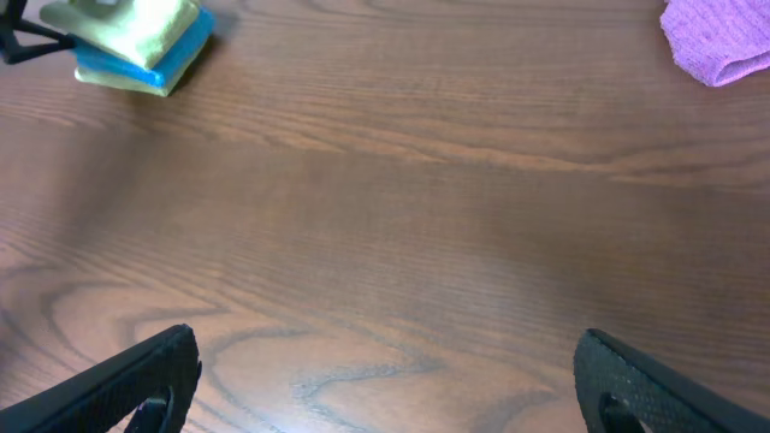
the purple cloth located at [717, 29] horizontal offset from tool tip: Right by 11.7 inches
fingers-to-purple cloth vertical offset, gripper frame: Up by 3.1 inches
